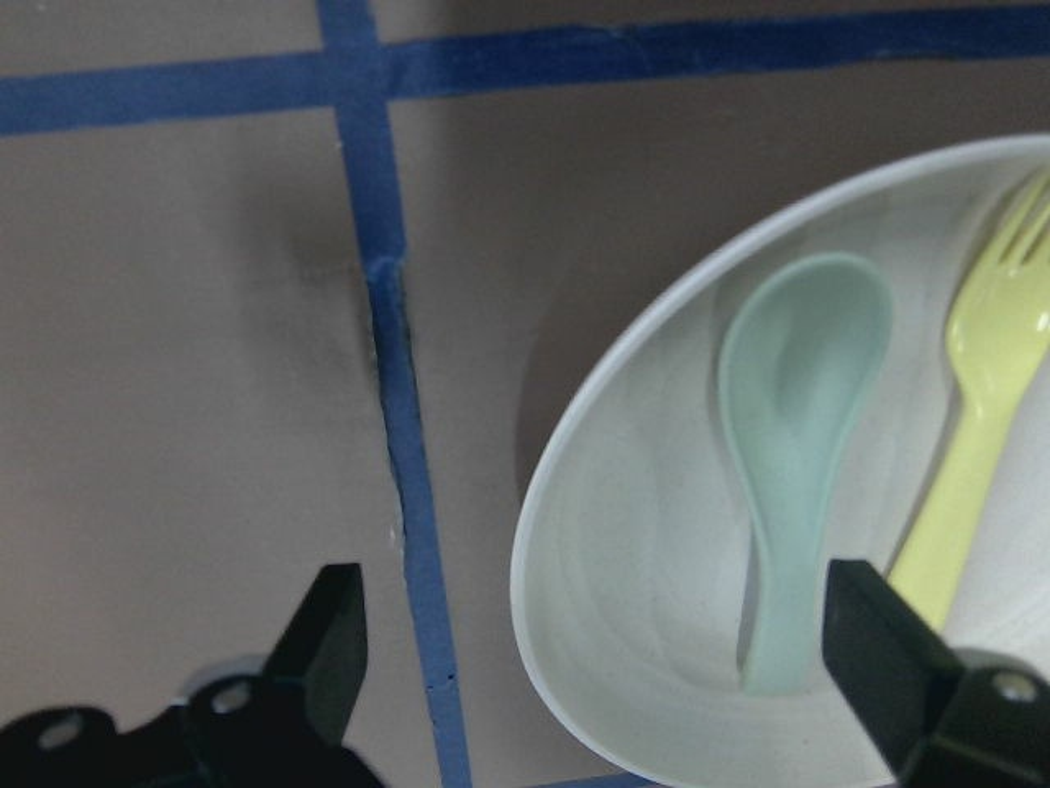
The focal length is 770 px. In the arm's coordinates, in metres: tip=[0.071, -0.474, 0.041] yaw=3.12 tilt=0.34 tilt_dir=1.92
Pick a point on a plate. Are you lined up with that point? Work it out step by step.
Plate: pixel (632, 540)
Going straight down, the gripper lands at: (566, 468)
Gap right in the image ~ 0.019 m
Gap up in the image ~ -0.027 m
Image right, in the arm's axes = (cos(yaw), sin(yaw)) = (cos(3.12), sin(3.12)) = (-1.000, 0.022)
Image up, in the arm's axes = (-sin(yaw), cos(yaw)) = (-0.022, -1.000)
Move = gap right * image right + gap up * image up = 0.019 * (-1.000, 0.022) + (-0.027) * (-0.022, -1.000) = (-0.018, 0.027) m
New position = tip + move = (0.071, -0.474) + (-0.018, 0.027) = (0.053, -0.447) m
Length of the move = sqrt((-0.018)**2 + 0.027**2) = 0.032 m
Lined up (within 0.02 m)? 0.032 >= 0.02, so no
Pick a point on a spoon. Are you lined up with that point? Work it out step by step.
Spoon: pixel (808, 337)
Going straight down, the gripper lands at: (566, 468)
Gap right in the image ~ 0.057 m
Gap up in the image ~ 0.034 m
Image right, in the arm's axes = (cos(yaw), sin(yaw)) = (cos(3.12), sin(3.12)) = (-1.000, 0.022)
Image up, in the arm's axes = (-sin(yaw), cos(yaw)) = (-0.022, -1.000)
Move = gap right * image right + gap up * image up = 0.057 * (-1.000, 0.022) + 0.034 * (-0.022, -1.000) = (-0.058, -0.033) m
New position = tip + move = (0.071, -0.474) + (-0.058, -0.033) = (0.013, -0.507) m
Length of the move = sqrt((-0.058)**2 + (-0.033)**2) = 0.067 m
Lined up (within 0.02 m)? 0.067 >= 0.02, so no
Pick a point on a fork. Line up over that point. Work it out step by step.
Fork: pixel (996, 332)
Going straight down, the gripper lands at: (566, 468)
Gap right in the image ~ 0.097 m
Gap up in the image ~ 0.036 m
Image right, in the arm's axes = (cos(yaw), sin(yaw)) = (cos(3.12), sin(3.12)) = (-1.000, 0.022)
Image up, in the arm's axes = (-sin(yaw), cos(yaw)) = (-0.022, -1.000)
Move = gap right * image right + gap up * image up = 0.097 * (-1.000, 0.022) + 0.036 * (-0.022, -1.000) = (-0.098, -0.034) m
New position = tip + move = (0.071, -0.474) + (-0.098, -0.034) = (-0.027, -0.508) m
Length of the move = sqrt((-0.098)**2 + (-0.034)**2) = 0.104 m
Lined up before moving (within 0.02 m)? 0.104 >= 0.02, so no
